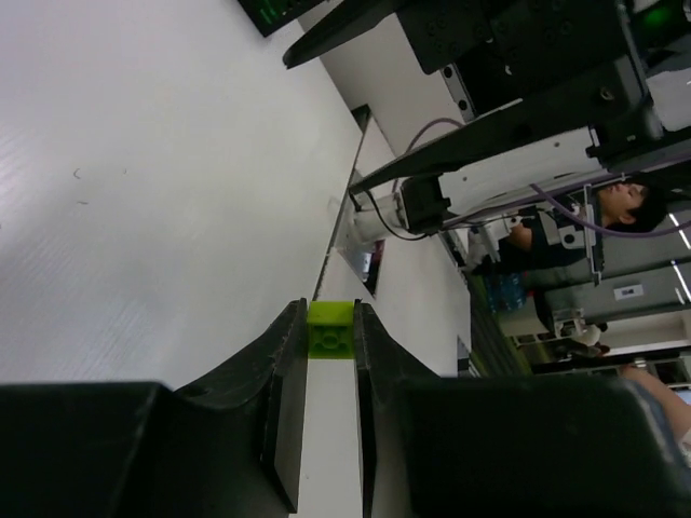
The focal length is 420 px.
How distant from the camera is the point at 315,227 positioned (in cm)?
59.9

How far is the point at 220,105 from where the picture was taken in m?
0.48

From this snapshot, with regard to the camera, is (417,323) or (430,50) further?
(417,323)

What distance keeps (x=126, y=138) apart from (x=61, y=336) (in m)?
0.18

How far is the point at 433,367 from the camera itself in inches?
33.24

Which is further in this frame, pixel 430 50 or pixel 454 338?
pixel 454 338

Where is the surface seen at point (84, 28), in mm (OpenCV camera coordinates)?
(-224, -196, 354)

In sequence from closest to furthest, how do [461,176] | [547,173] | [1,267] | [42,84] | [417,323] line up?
[1,267]
[42,84]
[547,173]
[461,176]
[417,323]

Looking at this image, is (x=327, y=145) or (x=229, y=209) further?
(x=327, y=145)

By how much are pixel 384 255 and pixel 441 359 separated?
28.1 cm

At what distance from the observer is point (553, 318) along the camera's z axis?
4800mm

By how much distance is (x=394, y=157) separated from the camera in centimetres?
95.4

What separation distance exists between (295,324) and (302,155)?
20.81 inches

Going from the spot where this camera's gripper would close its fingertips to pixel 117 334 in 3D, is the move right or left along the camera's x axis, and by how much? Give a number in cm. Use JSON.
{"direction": "left", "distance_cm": 16.6}

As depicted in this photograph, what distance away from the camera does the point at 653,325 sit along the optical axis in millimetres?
4355

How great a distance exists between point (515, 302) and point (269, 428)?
5.16 m

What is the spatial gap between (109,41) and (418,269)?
68.8cm

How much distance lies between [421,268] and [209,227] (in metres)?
0.60

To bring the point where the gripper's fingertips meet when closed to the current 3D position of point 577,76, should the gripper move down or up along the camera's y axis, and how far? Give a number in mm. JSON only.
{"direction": "up", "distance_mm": 94}

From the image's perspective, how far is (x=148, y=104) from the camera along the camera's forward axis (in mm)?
394

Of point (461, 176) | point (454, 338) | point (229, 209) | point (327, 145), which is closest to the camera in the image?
point (229, 209)

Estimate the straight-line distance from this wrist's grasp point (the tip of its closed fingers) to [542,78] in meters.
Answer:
0.14

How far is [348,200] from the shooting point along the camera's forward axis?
2.295 feet

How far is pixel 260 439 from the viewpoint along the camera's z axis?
0.206ft

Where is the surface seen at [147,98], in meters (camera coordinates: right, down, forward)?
(-0.190, -0.151, 0.394)

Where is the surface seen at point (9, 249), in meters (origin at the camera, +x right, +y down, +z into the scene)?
(-0.216, -0.006, 0.266)

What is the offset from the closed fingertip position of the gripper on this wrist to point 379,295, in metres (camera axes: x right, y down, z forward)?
(0.057, 0.041, 0.564)
